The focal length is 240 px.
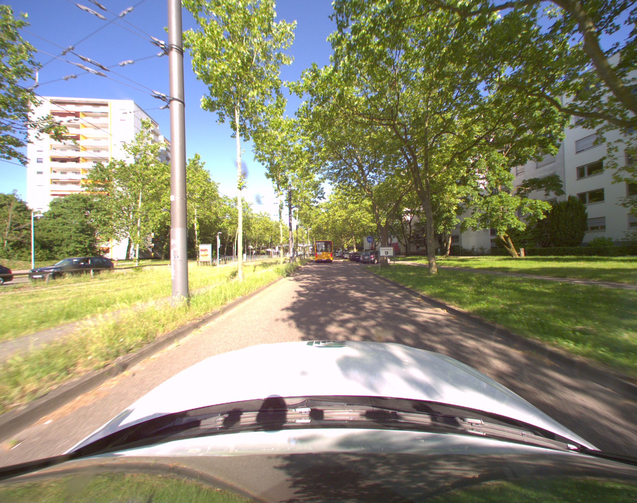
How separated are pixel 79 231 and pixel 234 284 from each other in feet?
148

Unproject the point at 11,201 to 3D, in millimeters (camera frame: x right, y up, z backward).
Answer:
(-44244, 6838, -33888)

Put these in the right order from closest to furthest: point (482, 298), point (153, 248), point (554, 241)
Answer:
point (482, 298) → point (554, 241) → point (153, 248)

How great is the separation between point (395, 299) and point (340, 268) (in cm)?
1396

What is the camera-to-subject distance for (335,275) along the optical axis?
14.8m

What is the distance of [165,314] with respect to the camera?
15.5 ft

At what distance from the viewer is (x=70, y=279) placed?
44.7ft

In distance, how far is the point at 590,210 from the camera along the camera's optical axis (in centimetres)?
2407

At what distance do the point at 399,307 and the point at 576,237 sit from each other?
27.0 metres

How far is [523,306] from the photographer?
5.22 meters

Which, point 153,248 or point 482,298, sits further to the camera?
point 153,248

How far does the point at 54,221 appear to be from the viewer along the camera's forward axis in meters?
35.8

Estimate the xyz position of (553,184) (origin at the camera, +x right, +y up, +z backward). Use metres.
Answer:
(23.86, 6.68, -24.71)

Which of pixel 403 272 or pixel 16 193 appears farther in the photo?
pixel 16 193

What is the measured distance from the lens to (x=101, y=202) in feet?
140

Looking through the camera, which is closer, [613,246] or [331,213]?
[613,246]

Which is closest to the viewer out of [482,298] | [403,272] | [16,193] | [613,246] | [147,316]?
[147,316]

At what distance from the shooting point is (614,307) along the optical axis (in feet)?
18.0

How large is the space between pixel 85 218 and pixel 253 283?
44.7 meters

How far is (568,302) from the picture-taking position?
5751 millimetres

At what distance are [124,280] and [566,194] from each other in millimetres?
40715

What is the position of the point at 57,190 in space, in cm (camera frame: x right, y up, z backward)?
(-6400, 1425, -5749)

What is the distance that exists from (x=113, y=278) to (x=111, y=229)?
33.1m
